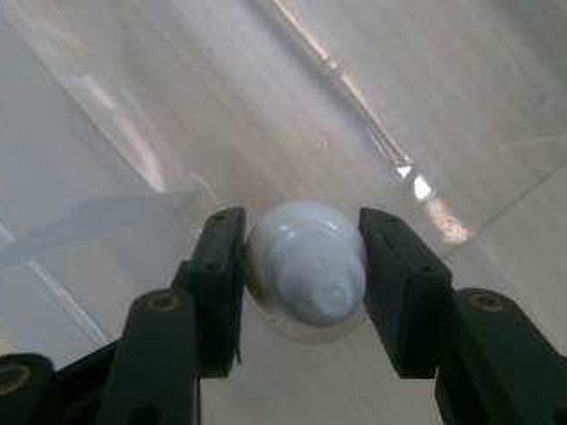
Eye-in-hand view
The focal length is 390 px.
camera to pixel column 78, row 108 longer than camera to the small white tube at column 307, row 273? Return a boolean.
true
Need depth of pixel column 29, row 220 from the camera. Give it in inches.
6.8 inches
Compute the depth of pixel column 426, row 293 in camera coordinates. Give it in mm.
74 millimeters
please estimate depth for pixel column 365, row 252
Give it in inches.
3.7 inches
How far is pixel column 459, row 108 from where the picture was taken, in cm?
16.6 centimeters
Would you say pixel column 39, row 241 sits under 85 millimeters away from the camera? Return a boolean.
false
